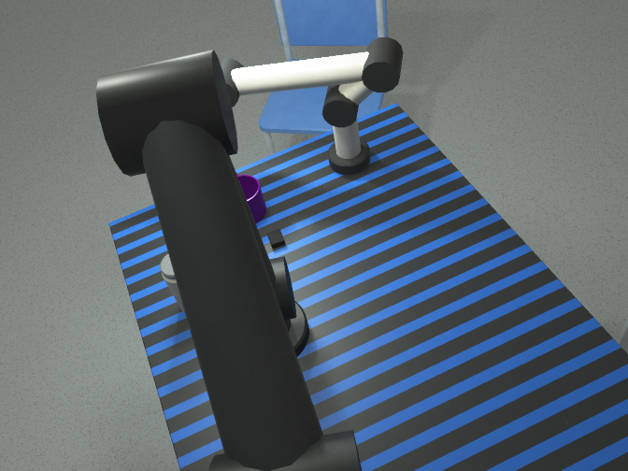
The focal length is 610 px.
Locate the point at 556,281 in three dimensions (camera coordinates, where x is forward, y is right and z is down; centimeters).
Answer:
(114.0, 44.3, 8.5)

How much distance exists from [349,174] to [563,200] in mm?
1374

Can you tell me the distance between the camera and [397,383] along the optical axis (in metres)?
1.056

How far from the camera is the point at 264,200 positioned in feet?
4.372

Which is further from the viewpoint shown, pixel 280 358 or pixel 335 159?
pixel 335 159

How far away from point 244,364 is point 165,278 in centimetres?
66.4

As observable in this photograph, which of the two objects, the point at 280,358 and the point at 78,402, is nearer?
the point at 280,358

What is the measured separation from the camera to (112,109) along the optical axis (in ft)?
1.892

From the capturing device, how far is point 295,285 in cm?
121.3

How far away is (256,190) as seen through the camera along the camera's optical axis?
1344 mm

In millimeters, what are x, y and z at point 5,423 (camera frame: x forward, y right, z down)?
(2135, -1106, 675)

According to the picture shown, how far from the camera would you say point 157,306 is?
122.7 cm

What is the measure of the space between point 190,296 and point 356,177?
35.12 inches

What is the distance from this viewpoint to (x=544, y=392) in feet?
3.323

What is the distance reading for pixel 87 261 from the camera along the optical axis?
8.429ft

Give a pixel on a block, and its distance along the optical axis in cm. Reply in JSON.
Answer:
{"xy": [276, 238], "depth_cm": 127.6}

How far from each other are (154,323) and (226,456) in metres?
0.749

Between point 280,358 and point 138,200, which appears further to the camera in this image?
point 138,200
